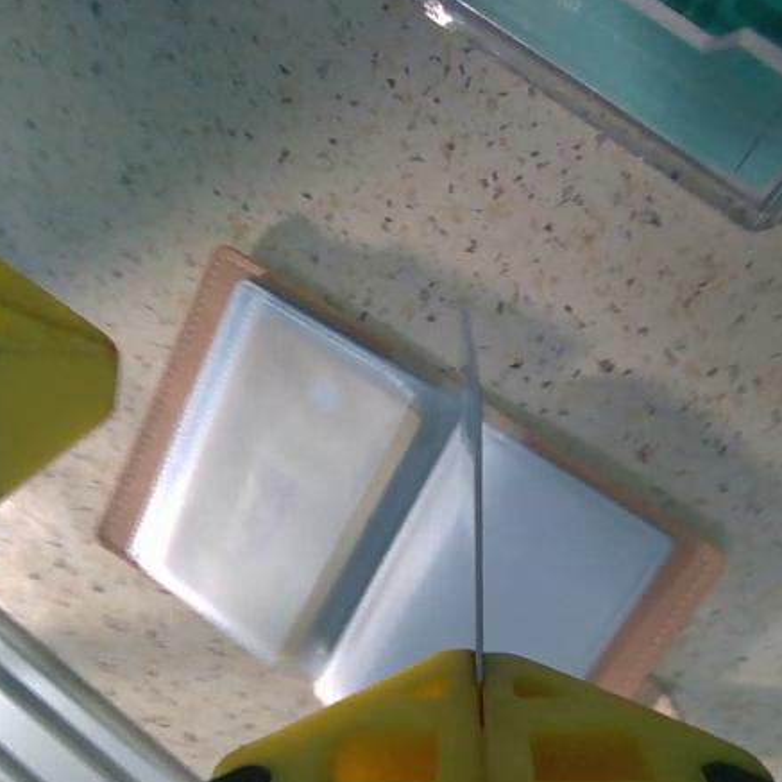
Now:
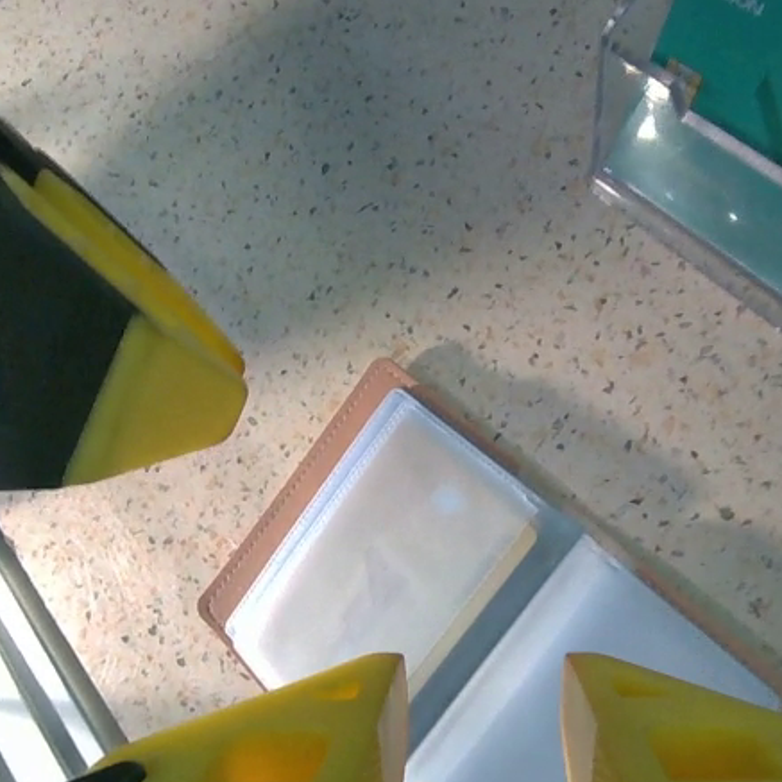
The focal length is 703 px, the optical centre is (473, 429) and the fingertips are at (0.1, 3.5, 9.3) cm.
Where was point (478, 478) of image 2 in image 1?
[350, 368]
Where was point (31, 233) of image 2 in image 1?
out of view
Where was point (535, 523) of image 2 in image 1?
[416, 406]
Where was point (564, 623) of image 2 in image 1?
[463, 497]
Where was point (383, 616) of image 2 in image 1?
[284, 519]
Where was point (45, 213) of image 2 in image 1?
out of view
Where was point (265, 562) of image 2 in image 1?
[153, 484]
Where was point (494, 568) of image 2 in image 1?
[383, 456]
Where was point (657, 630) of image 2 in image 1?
[551, 493]
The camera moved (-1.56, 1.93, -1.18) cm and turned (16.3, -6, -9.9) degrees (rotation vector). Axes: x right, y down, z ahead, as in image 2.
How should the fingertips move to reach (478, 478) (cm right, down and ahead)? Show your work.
Same point in image 1: (350, 368)
Lens distortion: small
Without the rotation = (350, 368) rotated by (-16.3, 6, 9.9) degrees = (419, 555)
Shift in y = 555 - 478 = 77 px
Pixels from centre = 555 - 429 = 126 px
Depth = (focal length · move down - pixels from centre · move ahead) / shift = (703 · 1.93 - 126 · (-1.18)) / 77 = (1356.79 - (-148.68)) / 77 = 1505.47 / 77 = 19.6 cm
Right of the camera = (x - centre x) · depth / focal length = (478 - 473) · 19.6 / 703 = 0.1 cm
Down from the camera = (y - centre y) · depth / focal length = (478 - 429) · 19.6 / 703 = 1.4 cm
From the fingertips = (right, down, depth) - fingertips = (0.1, 1.4, 19.6) - (0.1, 3.5, 9.3) = (0.0, -2.1, 10.3) cm
Between the fingers? no
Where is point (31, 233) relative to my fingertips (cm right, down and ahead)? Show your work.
Same point in image 1: out of view, so can't triangulate
Depth ≈ 11.3 cm
Right of the camera = (x - centre x) · depth / focal length = (31 - 473) · 11.3 / 703 = -7.1 cm
Down from the camera = (y - centre y) · depth / focal length = (233 - 429) · 11.3 / 703 = -3.2 cm
From the fingertips = (right, down, depth) - fingertips = (-7.1, -3.2, 11.3) - (0.1, 3.5, 9.3) = (-7.2, -6.7, 2.0) cm
Between the fingers? no
